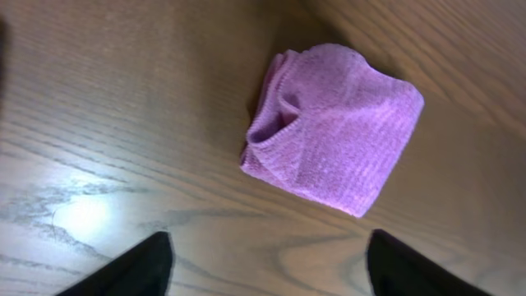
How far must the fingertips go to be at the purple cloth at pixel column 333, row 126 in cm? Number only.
15.3
